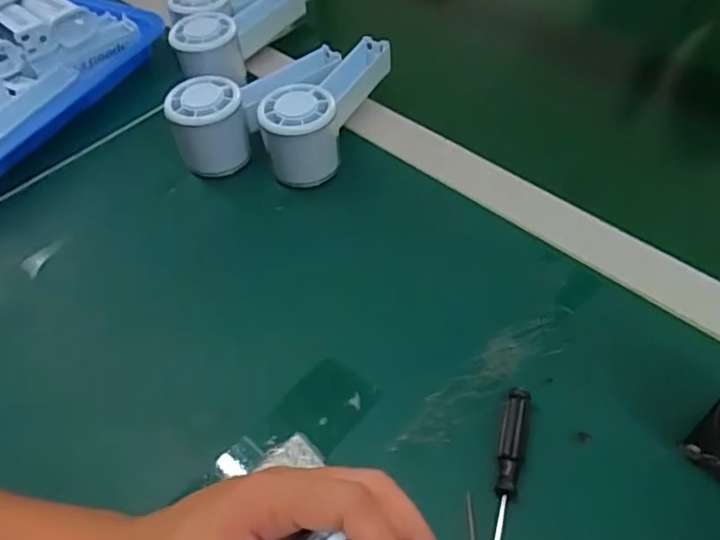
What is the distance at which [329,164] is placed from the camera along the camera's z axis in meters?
0.457

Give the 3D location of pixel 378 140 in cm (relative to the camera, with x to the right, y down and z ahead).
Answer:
(1.5, -10.9, 50.8)

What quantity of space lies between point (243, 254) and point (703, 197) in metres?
0.989

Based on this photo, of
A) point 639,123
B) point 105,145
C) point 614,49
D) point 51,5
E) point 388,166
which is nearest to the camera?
point 388,166

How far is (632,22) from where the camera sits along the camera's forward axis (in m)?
0.926

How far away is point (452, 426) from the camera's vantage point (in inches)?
13.29

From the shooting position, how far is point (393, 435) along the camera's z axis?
1.104ft

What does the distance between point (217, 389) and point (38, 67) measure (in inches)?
12.93

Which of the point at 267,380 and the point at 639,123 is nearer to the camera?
the point at 267,380

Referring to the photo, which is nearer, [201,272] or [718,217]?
[201,272]

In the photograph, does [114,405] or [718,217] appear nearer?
[114,405]

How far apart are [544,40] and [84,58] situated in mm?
698

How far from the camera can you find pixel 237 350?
19.79 inches

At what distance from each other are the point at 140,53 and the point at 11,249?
0.213 metres

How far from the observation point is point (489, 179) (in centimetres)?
47.0

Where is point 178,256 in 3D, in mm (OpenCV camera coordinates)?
(-146, -11, 487)

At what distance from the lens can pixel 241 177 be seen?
1.551 ft

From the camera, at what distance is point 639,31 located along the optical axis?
3.084 feet

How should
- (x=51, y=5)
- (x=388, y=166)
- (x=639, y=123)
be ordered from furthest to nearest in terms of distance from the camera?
(x=639, y=123) > (x=51, y=5) > (x=388, y=166)

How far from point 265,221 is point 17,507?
10.19 inches

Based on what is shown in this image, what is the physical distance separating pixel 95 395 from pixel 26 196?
0.172 m

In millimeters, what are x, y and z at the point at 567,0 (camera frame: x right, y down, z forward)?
(309, -401, 903)

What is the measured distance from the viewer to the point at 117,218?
1.594 ft
